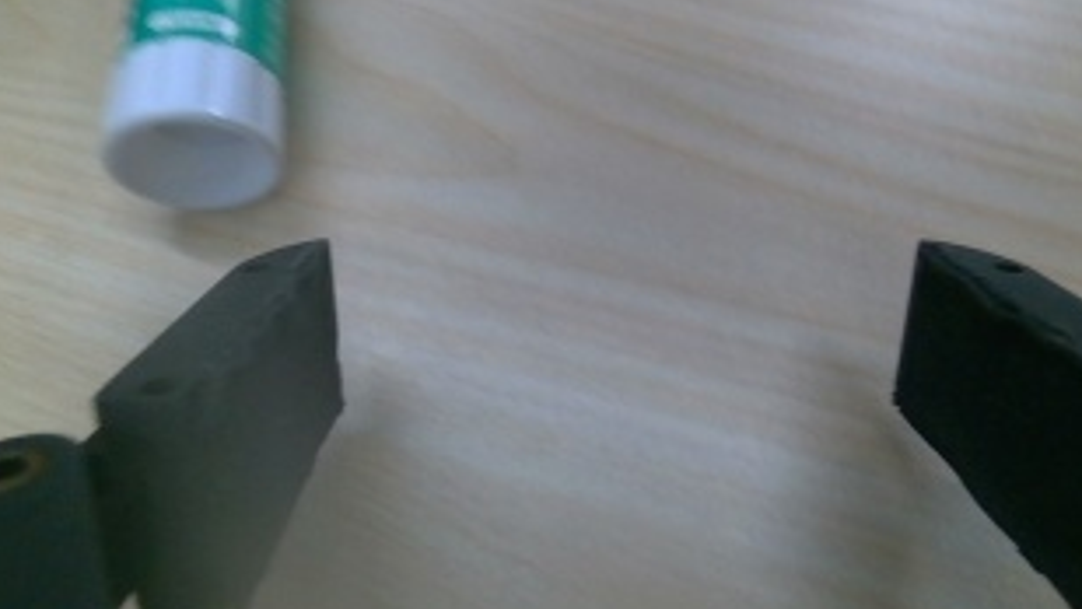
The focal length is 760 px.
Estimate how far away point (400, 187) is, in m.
0.13
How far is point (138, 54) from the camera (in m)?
0.11
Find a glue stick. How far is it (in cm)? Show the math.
Position in the image: (194, 113)
Endpoints: (135, 10), (286, 15)
Apparent size = √((286 − 135)² + (15 − 10)²) = 151 px
True size ≈ 2.2 cm
Distance = focal length × true size ÷ apparent size = 760 × 2.2 ÷ 151 = 11.1 cm
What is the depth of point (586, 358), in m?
0.11
